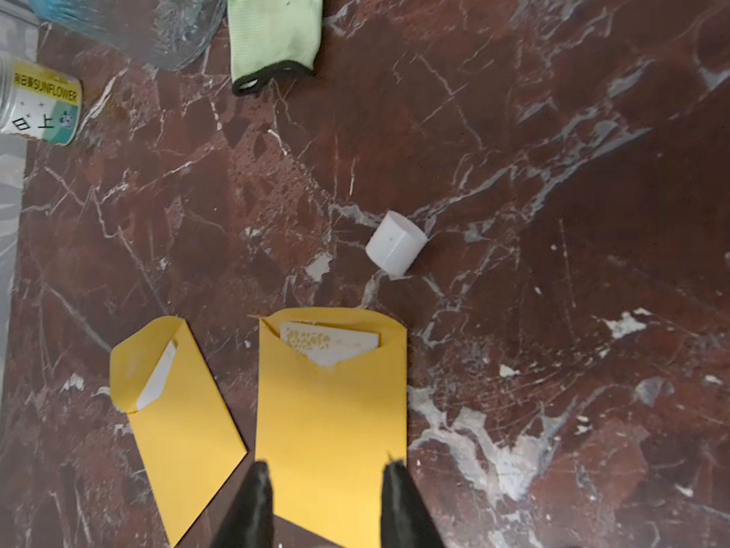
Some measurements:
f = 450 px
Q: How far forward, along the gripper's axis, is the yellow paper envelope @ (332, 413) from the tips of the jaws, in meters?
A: 0.122
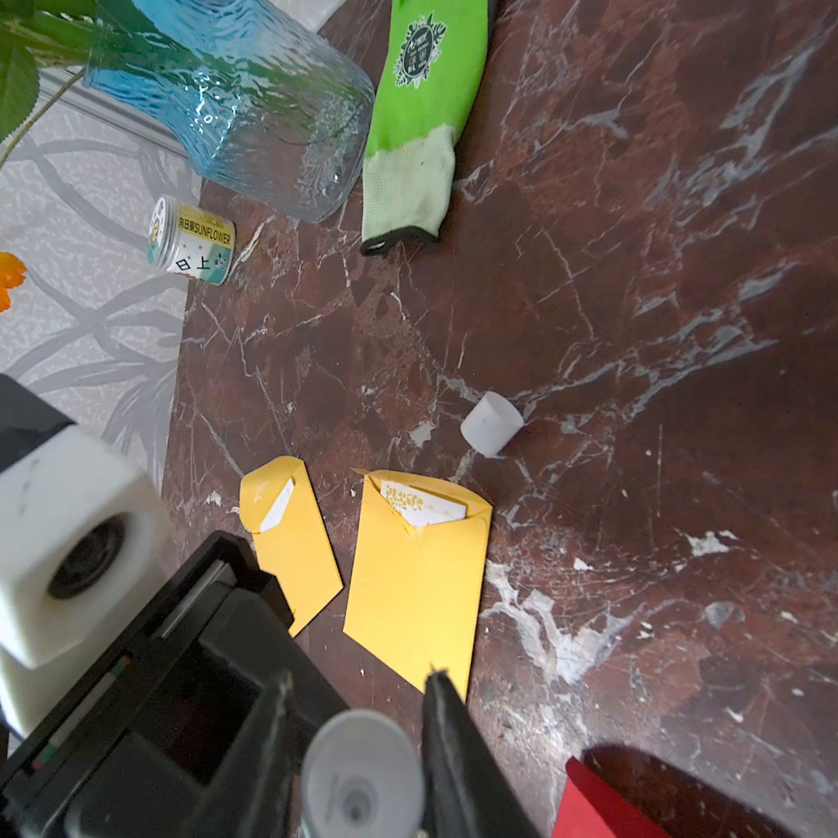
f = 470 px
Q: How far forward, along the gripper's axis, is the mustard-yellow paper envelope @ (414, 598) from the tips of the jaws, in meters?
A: 0.152
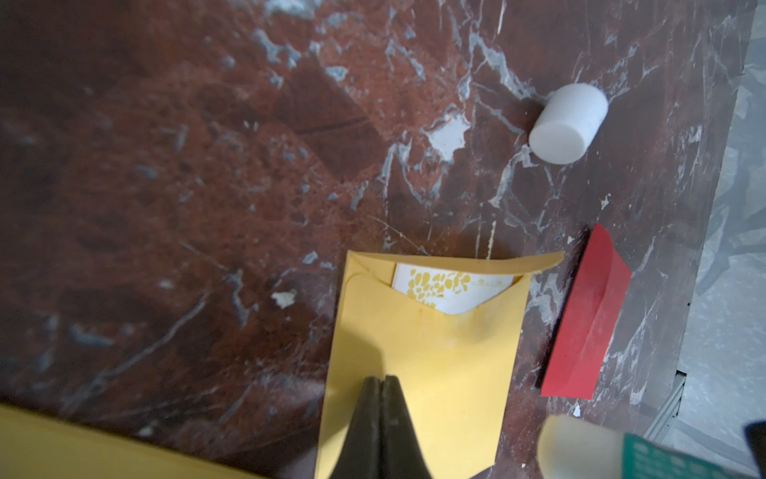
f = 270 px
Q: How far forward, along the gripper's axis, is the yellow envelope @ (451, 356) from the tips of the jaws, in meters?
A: 0.020
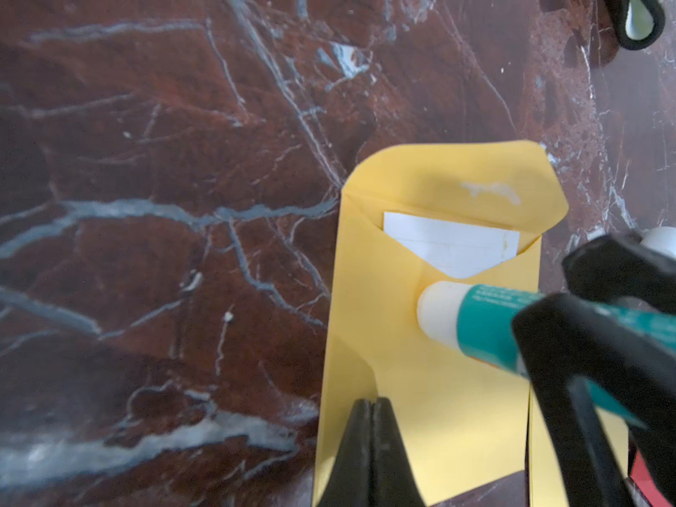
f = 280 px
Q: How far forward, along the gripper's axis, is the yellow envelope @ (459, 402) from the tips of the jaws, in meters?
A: 0.016
